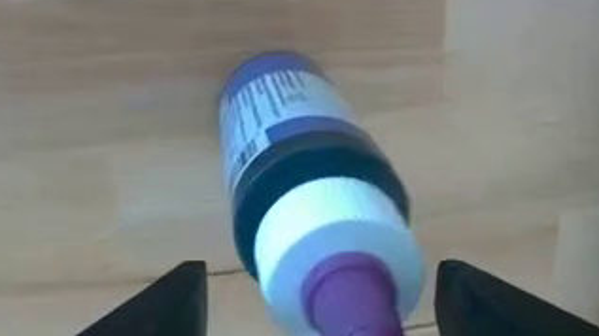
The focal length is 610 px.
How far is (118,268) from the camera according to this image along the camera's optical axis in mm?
202

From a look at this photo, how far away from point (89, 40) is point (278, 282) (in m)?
0.10

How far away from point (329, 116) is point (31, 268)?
0.12 m

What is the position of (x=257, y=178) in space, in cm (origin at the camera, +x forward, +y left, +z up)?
(11.7, 0.8, -0.2)

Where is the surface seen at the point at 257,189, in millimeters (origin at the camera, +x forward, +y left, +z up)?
(116, 8, -4)

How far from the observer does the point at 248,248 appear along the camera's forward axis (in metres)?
0.12

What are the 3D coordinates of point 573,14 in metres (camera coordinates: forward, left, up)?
(0.192, -0.083, 0.047)

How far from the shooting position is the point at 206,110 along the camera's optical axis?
18.5cm

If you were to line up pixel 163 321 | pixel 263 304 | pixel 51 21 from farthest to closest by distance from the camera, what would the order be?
pixel 263 304, pixel 51 21, pixel 163 321

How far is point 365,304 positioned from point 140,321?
0.03 metres

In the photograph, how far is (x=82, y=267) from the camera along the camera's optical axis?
199mm

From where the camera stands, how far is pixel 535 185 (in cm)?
21.5

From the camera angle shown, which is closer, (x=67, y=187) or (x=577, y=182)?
(x=67, y=187)

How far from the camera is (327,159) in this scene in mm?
118

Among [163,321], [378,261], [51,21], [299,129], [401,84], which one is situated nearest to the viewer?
[163,321]

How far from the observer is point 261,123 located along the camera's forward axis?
0.14 meters

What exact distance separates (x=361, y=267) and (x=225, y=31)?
0.327 ft

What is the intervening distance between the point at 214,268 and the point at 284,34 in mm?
82

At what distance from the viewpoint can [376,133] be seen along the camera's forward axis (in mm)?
198

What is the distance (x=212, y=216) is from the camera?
19.9 cm

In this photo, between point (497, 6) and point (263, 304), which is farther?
point (263, 304)

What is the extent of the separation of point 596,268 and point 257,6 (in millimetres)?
160

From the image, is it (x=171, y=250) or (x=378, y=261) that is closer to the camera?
(x=378, y=261)
